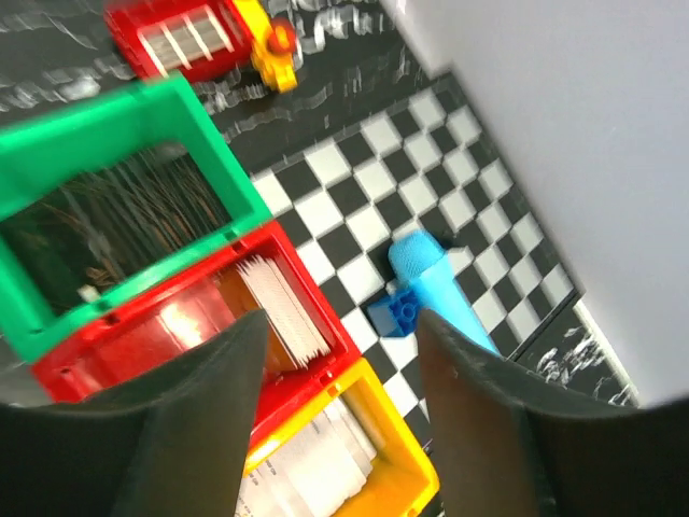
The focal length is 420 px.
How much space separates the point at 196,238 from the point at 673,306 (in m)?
0.48

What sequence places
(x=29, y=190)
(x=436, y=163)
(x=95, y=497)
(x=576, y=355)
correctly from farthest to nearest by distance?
(x=576, y=355) → (x=436, y=163) → (x=29, y=190) → (x=95, y=497)

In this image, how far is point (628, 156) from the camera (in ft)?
1.29

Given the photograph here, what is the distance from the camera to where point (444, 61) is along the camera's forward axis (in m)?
0.48

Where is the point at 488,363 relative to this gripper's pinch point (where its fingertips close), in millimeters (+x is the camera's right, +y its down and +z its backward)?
(33, 3, 55)

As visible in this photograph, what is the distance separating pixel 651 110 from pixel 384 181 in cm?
23.7

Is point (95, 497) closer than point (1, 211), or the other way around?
point (95, 497)

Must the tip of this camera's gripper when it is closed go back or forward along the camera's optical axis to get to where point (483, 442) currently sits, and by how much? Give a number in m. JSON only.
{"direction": "back", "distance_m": 0.074}

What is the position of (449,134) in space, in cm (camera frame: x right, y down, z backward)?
(11.6, -14.2, -46.6)

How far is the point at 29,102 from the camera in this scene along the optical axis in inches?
12.74

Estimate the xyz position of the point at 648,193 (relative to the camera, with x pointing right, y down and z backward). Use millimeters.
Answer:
(289, -66, -397)

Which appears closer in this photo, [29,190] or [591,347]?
[29,190]

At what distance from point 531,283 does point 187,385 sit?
0.46 m

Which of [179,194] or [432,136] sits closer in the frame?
[179,194]

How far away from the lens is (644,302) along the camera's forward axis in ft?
1.52

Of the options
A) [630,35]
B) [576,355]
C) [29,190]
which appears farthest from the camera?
[576,355]

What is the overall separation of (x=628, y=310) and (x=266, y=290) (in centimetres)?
42.5

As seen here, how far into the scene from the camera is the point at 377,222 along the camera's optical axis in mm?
407

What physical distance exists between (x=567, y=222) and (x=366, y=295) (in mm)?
265

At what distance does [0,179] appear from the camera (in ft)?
0.87

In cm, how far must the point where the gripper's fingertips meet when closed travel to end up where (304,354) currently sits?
18.0

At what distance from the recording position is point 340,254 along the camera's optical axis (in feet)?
1.27

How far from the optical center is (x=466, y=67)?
468 mm

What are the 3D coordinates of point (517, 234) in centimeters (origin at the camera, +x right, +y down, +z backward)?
(19.6, -3.3, -48.0)

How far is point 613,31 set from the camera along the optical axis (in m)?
0.35

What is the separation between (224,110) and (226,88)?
22 millimetres

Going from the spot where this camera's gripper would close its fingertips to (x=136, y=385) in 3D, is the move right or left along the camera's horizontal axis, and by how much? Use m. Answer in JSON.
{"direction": "left", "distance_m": 0.039}
